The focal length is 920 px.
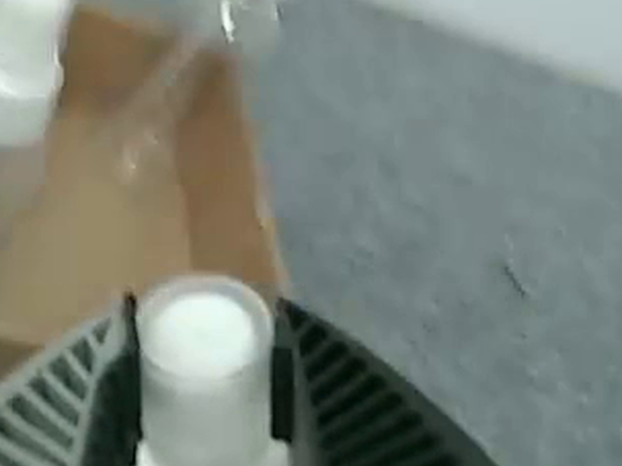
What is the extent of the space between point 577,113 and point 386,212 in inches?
9.15

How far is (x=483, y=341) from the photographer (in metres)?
0.463

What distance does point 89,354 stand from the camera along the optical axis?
118 millimetres

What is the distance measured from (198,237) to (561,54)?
45.3 cm

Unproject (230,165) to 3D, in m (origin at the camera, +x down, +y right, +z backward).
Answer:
(-0.028, -0.033, -0.377)

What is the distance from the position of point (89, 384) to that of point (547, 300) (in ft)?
1.413

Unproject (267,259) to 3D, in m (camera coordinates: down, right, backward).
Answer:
(0.010, -0.016, -0.352)

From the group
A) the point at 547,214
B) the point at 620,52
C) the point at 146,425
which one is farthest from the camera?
the point at 620,52

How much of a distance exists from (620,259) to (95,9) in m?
0.356

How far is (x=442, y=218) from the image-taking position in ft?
1.663

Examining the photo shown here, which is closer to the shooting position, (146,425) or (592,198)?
(146,425)

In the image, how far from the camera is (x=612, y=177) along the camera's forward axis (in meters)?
0.625

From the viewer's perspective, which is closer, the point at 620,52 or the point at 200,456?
the point at 200,456

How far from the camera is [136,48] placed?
1.265 feet

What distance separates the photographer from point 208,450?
0.134 metres

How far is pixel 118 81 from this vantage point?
38.6cm

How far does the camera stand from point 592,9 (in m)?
0.688

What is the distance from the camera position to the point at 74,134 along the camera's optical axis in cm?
37.1

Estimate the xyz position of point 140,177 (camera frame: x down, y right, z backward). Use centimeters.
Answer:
(-2.3, -7.0, -37.9)

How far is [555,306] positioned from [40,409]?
43.9 centimetres

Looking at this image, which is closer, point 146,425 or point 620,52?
point 146,425

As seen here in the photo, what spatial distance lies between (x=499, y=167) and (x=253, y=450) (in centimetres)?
45.2

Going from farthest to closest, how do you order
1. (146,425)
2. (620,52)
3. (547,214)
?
(620,52)
(547,214)
(146,425)
